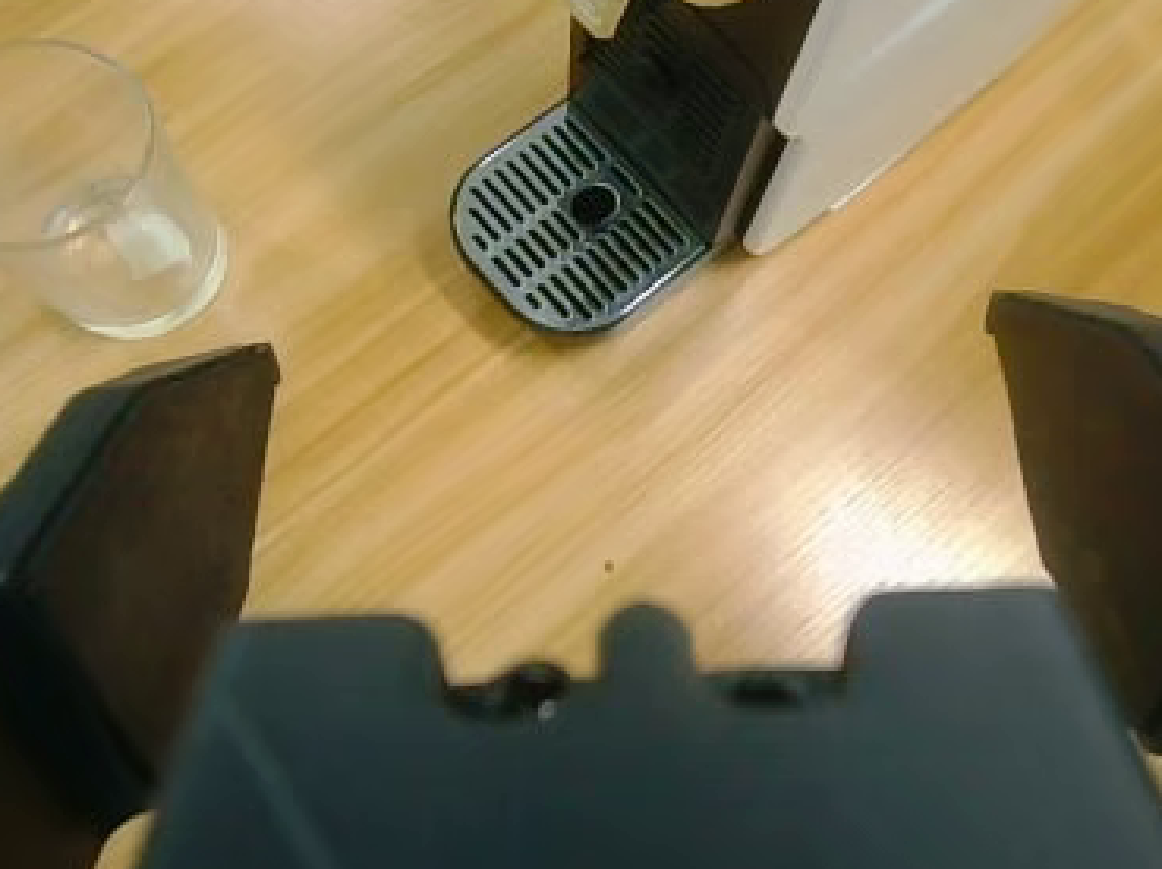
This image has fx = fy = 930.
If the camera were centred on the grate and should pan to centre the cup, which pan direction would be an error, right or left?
Right
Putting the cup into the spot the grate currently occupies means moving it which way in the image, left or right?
Right
